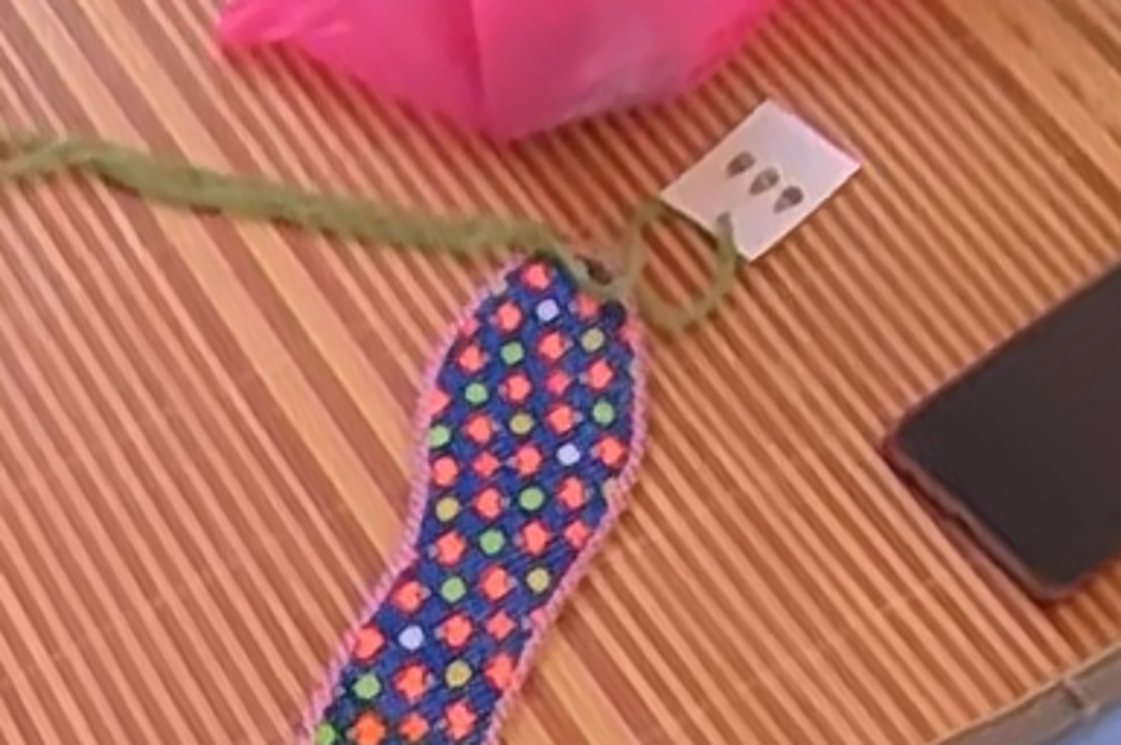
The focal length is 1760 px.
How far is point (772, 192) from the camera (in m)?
0.617
